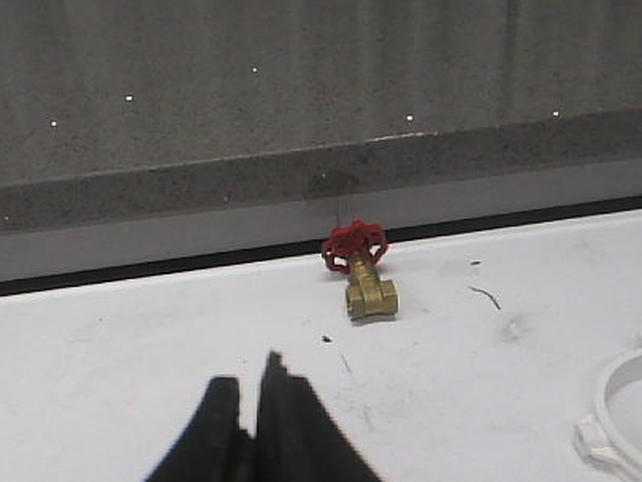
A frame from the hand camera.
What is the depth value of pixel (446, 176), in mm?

Approximately 627 mm

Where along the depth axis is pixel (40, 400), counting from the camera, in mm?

Approximately 503 mm

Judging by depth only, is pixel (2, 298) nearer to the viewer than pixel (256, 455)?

Nope

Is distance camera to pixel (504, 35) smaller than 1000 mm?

Yep

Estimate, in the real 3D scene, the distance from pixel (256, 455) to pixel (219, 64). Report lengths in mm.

Approximately 691 mm

